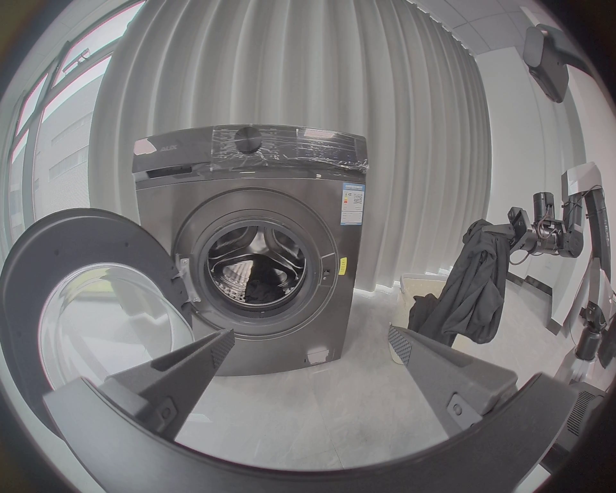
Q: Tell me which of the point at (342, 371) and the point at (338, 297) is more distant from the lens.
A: point at (342, 371)
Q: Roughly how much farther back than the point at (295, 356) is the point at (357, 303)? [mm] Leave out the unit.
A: 492
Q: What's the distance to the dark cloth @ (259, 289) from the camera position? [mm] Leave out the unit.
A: 669
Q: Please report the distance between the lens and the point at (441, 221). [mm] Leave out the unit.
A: 1180
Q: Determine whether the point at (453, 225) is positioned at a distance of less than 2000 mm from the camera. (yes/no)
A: Yes.
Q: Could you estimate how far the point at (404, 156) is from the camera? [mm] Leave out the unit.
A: 879
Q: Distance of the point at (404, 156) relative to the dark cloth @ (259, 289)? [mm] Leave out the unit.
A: 1117
